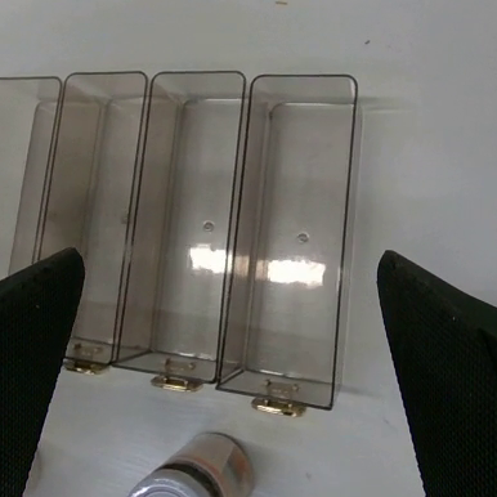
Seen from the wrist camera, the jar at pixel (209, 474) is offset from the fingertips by two centimetres to the left.
